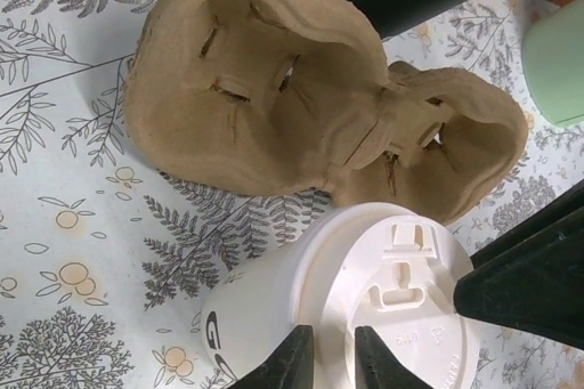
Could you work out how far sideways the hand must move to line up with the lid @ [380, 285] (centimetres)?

1.5cm to the right.

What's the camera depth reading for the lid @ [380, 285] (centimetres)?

16.5cm or so.

